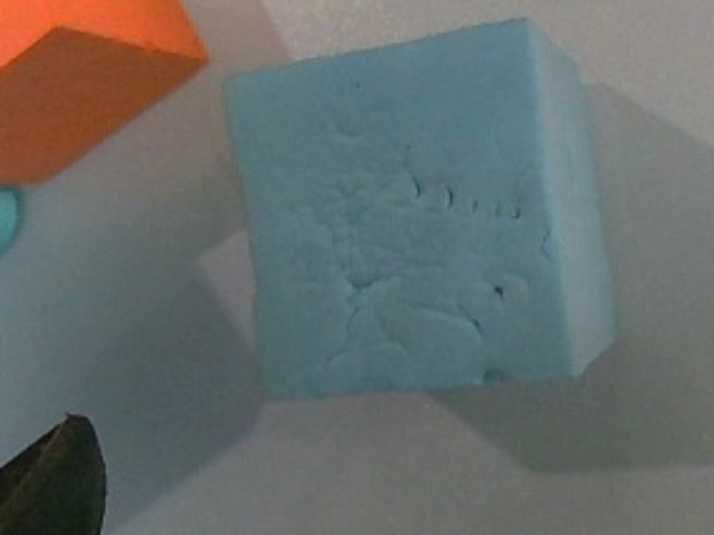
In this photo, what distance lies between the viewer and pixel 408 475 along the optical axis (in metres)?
0.237

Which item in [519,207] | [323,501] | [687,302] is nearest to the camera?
[519,207]

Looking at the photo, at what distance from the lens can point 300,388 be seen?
17.6 centimetres

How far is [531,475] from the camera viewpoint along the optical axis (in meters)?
0.225

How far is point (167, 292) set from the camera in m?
0.260

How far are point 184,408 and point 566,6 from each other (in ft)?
0.446

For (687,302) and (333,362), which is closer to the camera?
(333,362)

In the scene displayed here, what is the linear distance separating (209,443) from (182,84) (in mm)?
91

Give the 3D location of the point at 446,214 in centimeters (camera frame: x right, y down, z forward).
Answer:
(1.5, -0.9, 16.6)

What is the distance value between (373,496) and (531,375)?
3.58 inches

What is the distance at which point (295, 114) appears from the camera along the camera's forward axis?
0.582ft

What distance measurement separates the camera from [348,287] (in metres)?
0.173

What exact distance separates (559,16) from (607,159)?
0.111 ft

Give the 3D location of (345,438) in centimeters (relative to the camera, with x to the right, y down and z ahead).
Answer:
(-0.2, 4.1, 24.3)

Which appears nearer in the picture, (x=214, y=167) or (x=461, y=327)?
(x=461, y=327)

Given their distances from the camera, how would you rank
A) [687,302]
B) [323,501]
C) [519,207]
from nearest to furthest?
[519,207] < [687,302] < [323,501]

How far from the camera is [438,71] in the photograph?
0.168 metres

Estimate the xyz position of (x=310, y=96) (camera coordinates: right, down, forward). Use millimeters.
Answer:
(-8, -30, 176)

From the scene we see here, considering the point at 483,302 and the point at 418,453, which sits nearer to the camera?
the point at 483,302

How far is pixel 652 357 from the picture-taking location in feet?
0.704

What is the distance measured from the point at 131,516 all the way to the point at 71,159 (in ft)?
0.310

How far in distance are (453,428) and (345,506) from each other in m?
0.034

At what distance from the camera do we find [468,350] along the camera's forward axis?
165mm
